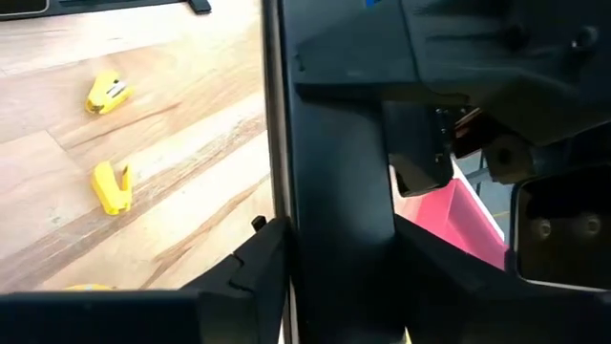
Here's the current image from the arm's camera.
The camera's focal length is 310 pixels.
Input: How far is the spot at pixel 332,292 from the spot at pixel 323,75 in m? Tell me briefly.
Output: Somewhere around 0.060m.
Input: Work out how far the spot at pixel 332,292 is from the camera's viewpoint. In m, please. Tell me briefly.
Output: Roughly 0.084m from the viewpoint.
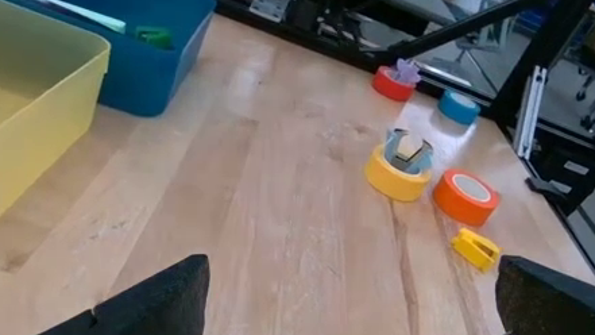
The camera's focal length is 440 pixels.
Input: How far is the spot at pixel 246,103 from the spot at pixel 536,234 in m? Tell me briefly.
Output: Somewhere around 0.343m.
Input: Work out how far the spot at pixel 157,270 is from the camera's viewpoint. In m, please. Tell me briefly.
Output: Roughly 0.258m from the viewpoint.
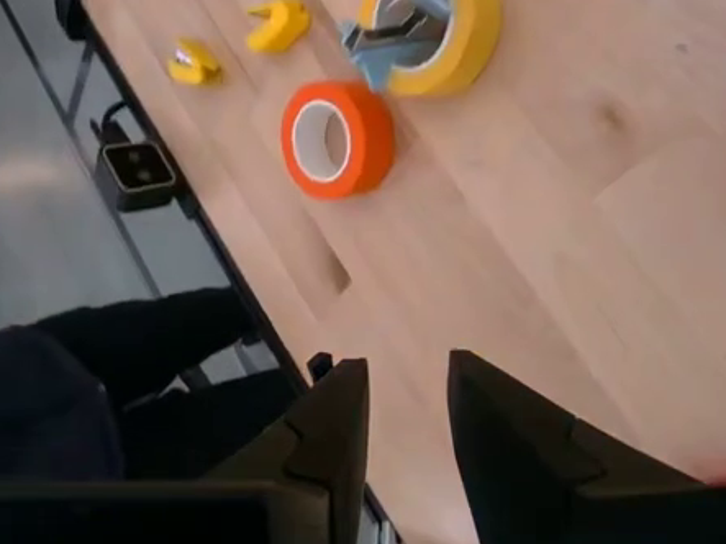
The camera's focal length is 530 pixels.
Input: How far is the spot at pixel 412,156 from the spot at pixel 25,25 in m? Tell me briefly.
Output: Somewhere around 2.959m.
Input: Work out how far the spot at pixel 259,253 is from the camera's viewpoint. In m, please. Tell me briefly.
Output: Roughly 0.374m from the viewpoint.
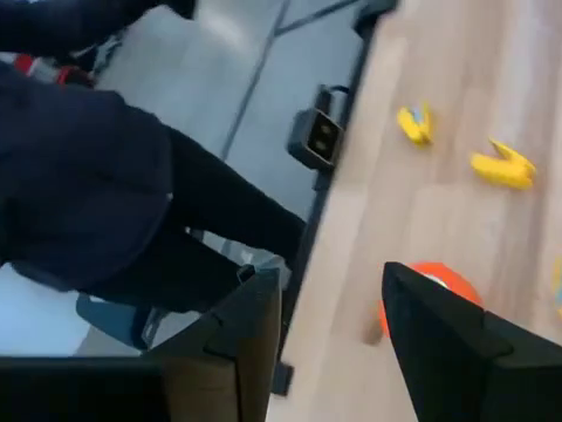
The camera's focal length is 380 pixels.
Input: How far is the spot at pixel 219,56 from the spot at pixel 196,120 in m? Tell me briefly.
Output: Somewhere around 0.597m.
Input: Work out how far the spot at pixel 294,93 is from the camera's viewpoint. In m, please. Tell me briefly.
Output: Roughly 2.023m from the viewpoint.
